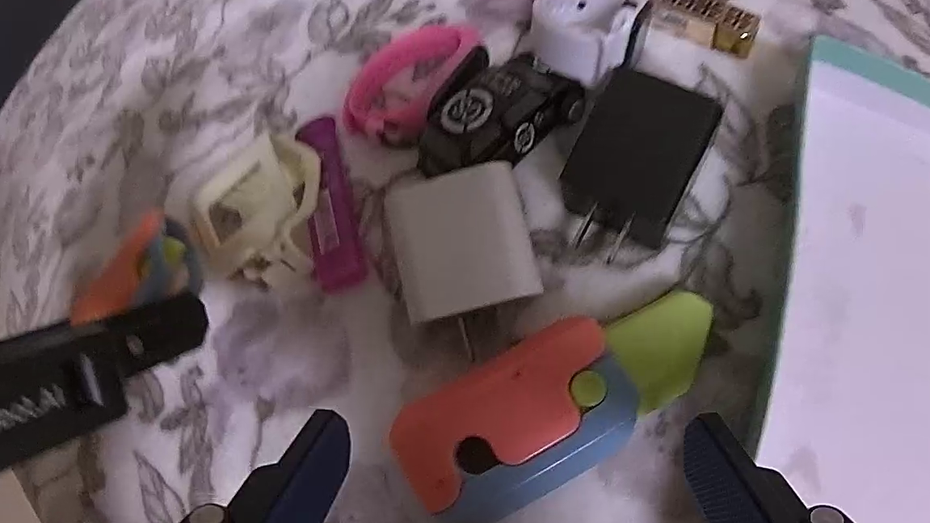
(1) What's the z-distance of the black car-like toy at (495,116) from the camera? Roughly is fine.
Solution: In camera coordinates, the black car-like toy at (495,116) has a depth of 6 inches.
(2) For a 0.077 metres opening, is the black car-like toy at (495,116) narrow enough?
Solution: yes
